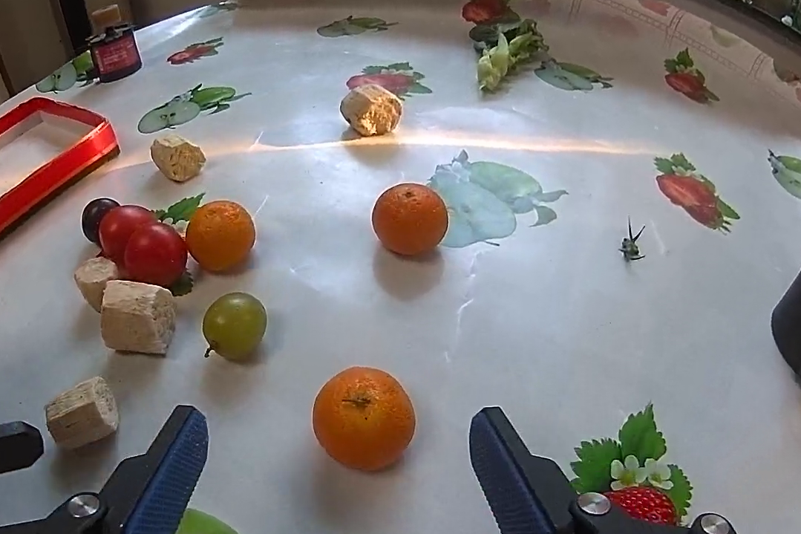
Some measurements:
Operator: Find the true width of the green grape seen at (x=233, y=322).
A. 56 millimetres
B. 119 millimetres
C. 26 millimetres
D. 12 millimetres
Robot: C
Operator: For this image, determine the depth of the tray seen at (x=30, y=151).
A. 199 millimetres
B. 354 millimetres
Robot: B
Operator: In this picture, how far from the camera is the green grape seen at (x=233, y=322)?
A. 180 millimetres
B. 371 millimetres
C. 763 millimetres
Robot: A
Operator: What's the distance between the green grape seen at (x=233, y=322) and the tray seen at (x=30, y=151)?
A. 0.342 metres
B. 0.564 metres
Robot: A
